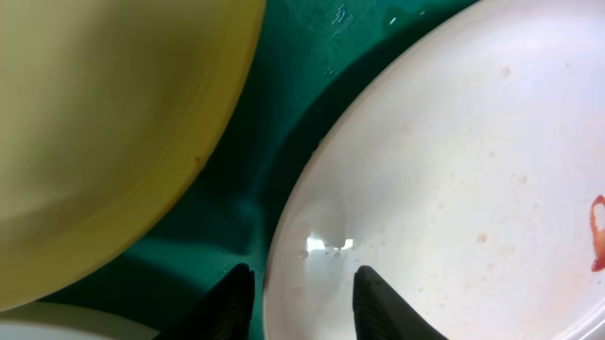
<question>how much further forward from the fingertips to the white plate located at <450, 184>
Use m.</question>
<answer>0.026 m.</answer>
